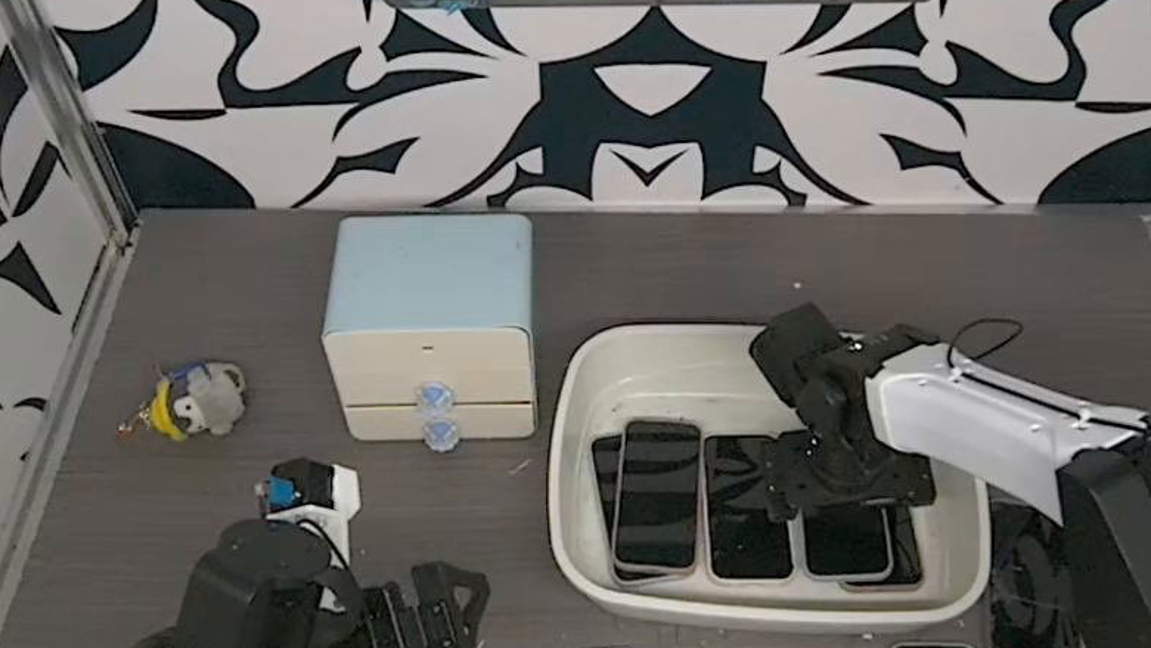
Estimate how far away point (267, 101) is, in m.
1.164
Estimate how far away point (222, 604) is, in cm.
53.2
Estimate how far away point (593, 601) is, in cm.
87.2
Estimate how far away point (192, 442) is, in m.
1.023
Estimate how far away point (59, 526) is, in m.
0.999
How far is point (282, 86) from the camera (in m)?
1.142
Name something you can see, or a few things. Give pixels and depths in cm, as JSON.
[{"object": "small plush toy keychain", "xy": [202, 400], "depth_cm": 101.7}]
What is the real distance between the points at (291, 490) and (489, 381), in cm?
33.1
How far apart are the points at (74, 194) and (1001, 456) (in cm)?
98.9
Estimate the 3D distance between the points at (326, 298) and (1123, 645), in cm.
64.8
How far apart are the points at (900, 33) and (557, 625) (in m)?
0.654
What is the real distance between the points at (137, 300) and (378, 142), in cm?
30.5
